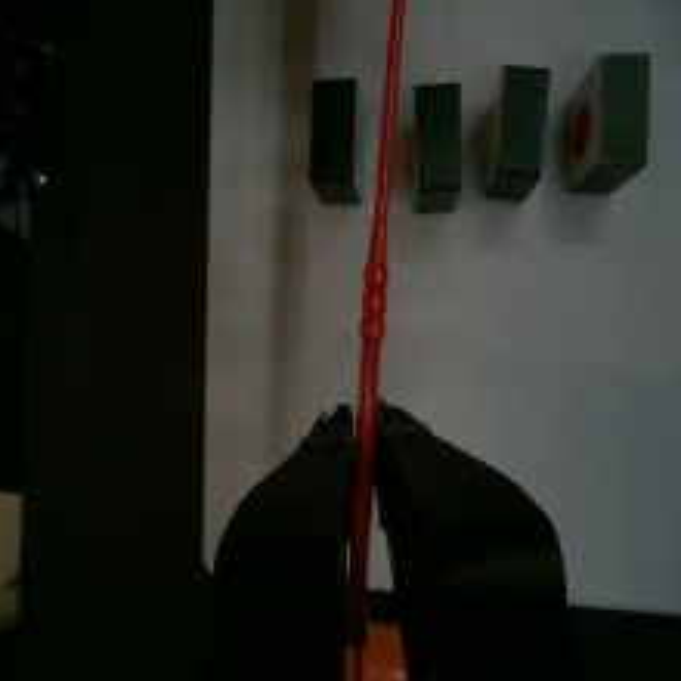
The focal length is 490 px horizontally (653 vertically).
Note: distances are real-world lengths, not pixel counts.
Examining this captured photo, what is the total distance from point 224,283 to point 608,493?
21.8 cm

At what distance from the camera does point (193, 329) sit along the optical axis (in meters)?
0.277

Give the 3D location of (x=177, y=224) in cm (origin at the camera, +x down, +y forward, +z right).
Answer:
(-5.0, 28.0, -9.4)

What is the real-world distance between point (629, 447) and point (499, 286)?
8.7cm

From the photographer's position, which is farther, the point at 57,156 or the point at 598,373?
the point at 57,156

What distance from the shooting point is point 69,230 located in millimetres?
290

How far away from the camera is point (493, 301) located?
0.825 ft

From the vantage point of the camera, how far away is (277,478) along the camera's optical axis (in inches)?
3.40

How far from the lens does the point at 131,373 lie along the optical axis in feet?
0.925

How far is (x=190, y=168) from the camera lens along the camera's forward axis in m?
0.280

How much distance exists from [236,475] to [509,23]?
234 mm

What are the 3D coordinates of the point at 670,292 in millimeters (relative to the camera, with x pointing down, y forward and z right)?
(-18, 238, 164)

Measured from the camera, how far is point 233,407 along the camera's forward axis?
272 millimetres

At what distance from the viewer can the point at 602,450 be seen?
0.241m

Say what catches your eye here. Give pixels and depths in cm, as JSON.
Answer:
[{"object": "board", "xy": [558, 379], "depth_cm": 24.5}]

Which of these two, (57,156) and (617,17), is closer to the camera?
(617,17)

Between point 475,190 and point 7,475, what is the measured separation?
29.9 centimetres
